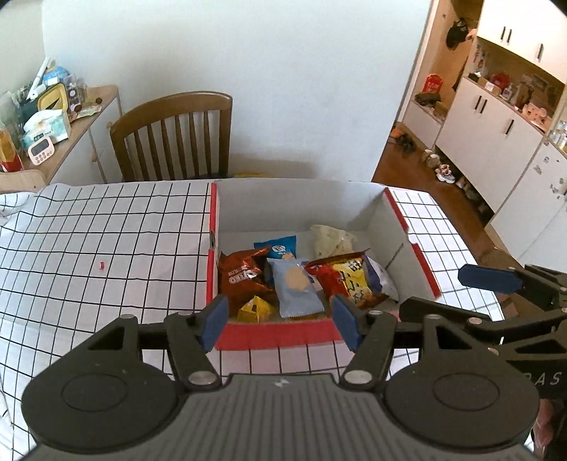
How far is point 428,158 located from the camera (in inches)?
86.92

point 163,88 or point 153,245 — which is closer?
point 153,245

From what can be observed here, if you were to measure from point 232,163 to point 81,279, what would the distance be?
0.999 metres

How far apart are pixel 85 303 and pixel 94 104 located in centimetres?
81.3

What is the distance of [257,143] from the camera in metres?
1.178

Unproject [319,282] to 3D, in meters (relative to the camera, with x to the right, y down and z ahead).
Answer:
(0.053, 0.064, 0.360)

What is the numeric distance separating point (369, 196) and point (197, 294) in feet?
1.037

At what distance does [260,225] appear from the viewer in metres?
0.440

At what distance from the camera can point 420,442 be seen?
1.36 inches

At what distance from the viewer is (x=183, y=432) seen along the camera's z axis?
0.130 feet

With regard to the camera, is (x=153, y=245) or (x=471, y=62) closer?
(x=153, y=245)

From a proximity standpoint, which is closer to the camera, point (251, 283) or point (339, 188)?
point (251, 283)

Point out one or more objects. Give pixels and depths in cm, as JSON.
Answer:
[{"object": "worktop", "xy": [106, 248], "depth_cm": 38.8}, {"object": "small yellow packet", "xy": [254, 309], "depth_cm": 31.0}, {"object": "pale blue biscuit packet", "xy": [296, 289], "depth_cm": 33.5}, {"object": "pale cream bag", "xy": [331, 239], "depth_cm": 41.6}, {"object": "brown Oreo packet", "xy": [241, 276], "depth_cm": 33.6}, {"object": "wooden chair", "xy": [171, 109], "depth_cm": 77.9}]

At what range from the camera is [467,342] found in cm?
6.5

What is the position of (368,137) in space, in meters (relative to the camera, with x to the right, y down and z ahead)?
(0.446, -0.504, 1.231)

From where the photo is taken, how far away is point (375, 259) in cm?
44.5

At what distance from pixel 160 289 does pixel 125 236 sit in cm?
13.2

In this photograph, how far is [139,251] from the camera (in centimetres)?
39.7
